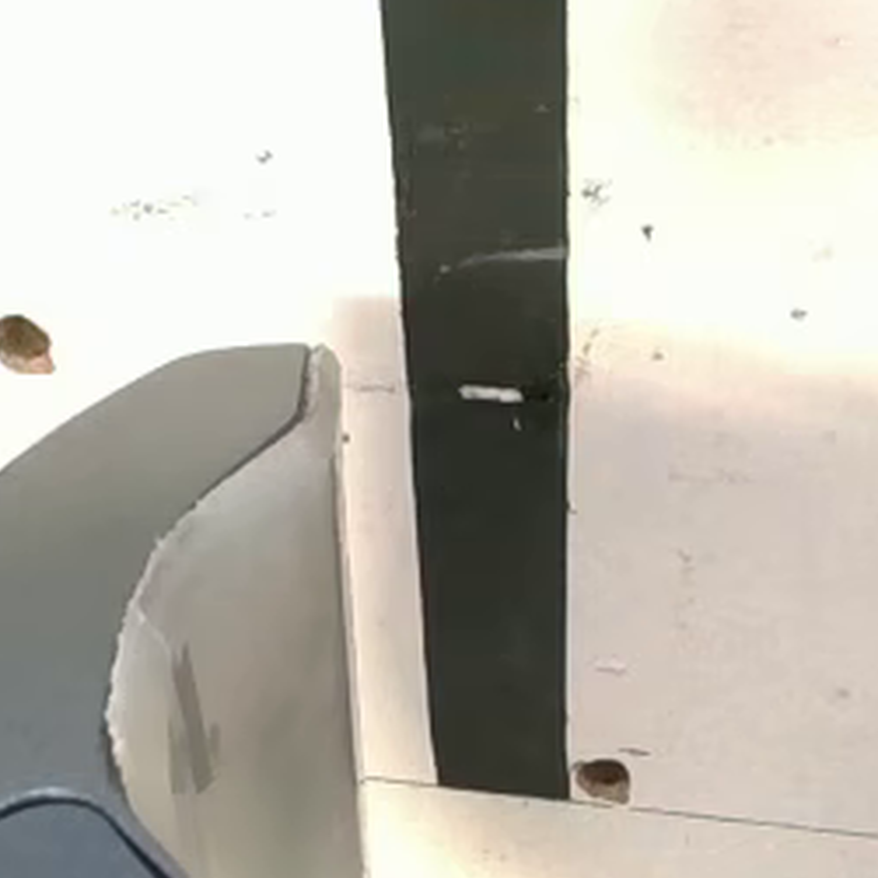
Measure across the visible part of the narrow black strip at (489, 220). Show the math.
True span: about 1.9 cm
Endpoints: (402, 223), (566, 219)
Span in the image = sqrt((566 - 402)^2 + (223 - 219)^2) = 164 px
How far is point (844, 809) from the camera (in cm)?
19.3
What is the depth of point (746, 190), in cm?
14.9
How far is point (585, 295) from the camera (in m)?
0.160
